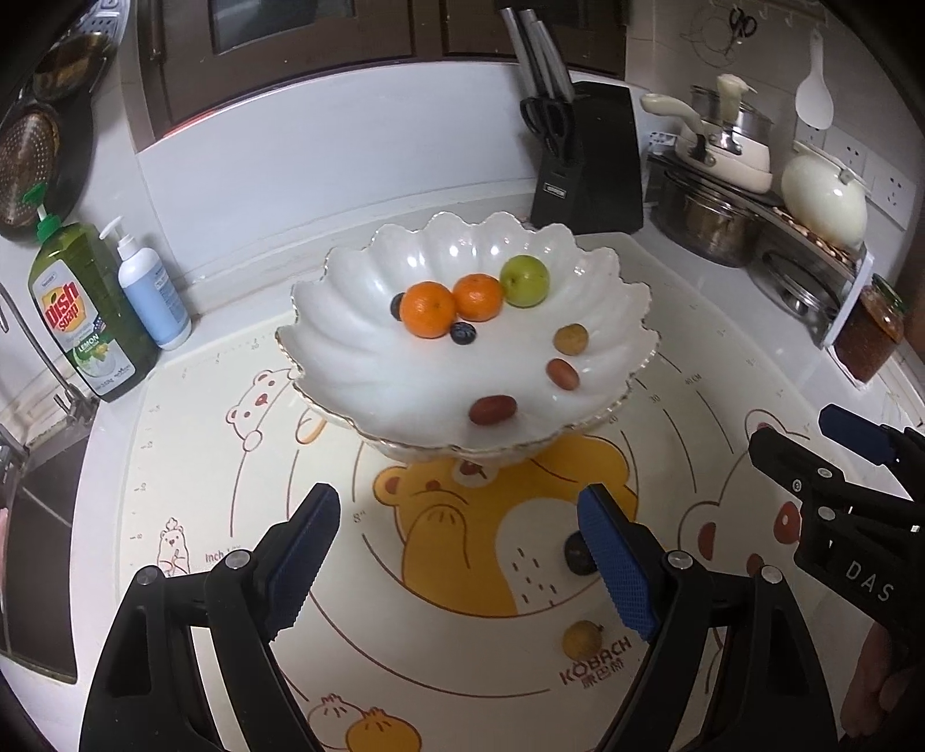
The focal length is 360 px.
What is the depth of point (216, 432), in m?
0.258
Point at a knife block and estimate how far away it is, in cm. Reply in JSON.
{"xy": [592, 191], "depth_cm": 38.1}
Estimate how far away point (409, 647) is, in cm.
15.8
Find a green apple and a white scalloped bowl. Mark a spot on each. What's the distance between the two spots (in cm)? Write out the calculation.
Green apple: at (525, 275), depth ~ 29.9 cm
White scalloped bowl: at (406, 393), depth ~ 26.6 cm
Gap in the image plane ~ 14.3 cm
Depth gap = 29.9 - 26.6 = 3.3 cm
Straight-line distance = sqrt(gap in the image plane**2 + depth gap**2) = sqrt(14.3**2 + 3.3**2) = 14.7 cm
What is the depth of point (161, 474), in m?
0.229
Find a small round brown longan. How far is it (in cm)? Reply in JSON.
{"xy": [583, 641], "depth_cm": 14.0}
